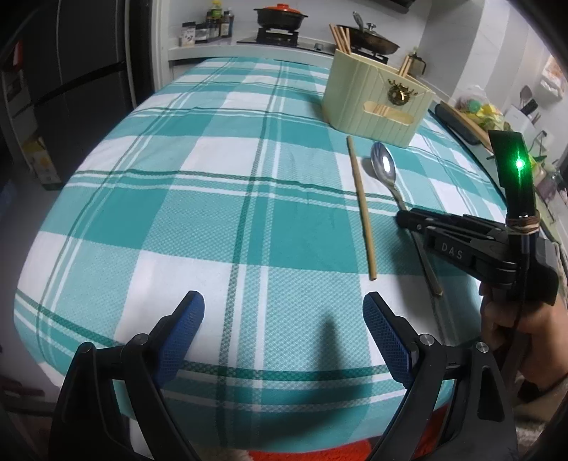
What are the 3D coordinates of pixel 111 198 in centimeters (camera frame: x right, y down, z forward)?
(-17.7, -3.8, 17.5)

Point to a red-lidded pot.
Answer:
(280,16)

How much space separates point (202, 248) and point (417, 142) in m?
0.45

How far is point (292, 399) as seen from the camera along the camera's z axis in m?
0.11

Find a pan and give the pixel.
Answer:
(369,39)

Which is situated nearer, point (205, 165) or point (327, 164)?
point (205, 165)

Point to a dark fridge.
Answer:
(81, 81)

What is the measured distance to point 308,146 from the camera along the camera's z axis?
0.27m

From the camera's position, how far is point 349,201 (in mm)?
218

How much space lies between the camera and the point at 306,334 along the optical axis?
0.441 ft

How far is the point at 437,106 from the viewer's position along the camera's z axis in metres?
0.56

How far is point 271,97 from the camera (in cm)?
36.1

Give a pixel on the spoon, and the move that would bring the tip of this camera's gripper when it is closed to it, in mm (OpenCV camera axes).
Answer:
(385,170), offset (127, -113, 108)

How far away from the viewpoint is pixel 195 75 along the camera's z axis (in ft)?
1.42

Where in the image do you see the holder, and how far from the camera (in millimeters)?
(376, 99), 257 millimeters

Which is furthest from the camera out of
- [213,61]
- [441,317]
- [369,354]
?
[213,61]

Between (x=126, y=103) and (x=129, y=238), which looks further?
(x=126, y=103)

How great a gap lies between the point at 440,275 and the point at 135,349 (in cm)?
24.9

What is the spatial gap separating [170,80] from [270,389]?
964mm

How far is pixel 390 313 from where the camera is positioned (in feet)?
0.29

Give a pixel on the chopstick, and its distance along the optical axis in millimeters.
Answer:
[362, 205], 213 millimeters

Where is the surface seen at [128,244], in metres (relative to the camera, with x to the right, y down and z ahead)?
(-0.129, 0.008, 0.152)
